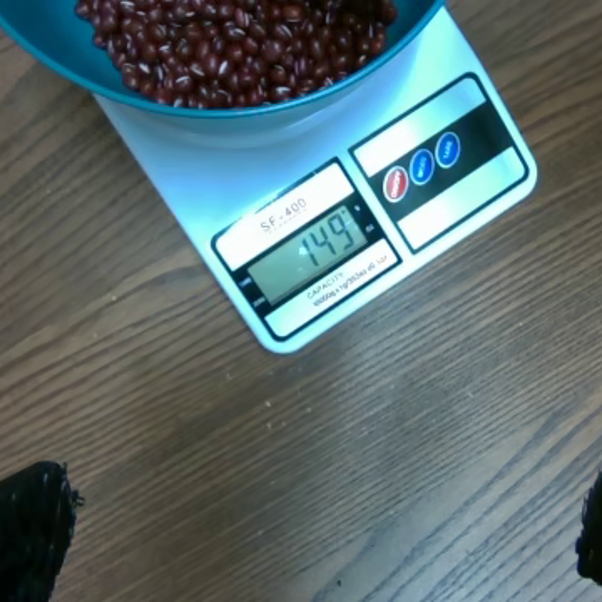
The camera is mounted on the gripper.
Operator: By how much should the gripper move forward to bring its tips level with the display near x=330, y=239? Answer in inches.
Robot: 6.5
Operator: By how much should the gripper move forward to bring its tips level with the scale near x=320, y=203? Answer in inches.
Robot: 6.6
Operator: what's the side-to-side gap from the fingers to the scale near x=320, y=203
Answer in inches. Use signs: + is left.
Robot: 0.3
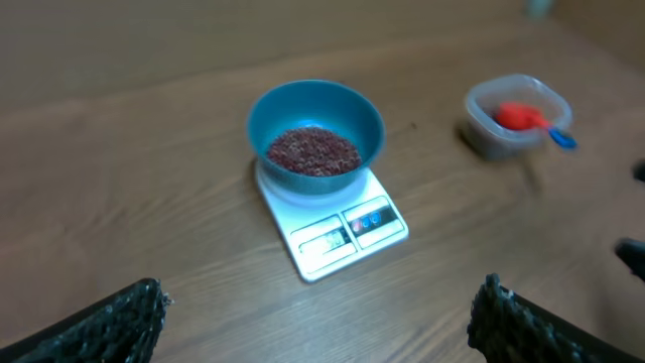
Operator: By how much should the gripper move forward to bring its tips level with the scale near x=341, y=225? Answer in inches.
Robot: 11.1
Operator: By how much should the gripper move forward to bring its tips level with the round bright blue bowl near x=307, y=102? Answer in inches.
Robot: 15.7
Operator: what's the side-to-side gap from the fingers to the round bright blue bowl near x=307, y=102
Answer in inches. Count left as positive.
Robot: 0.9
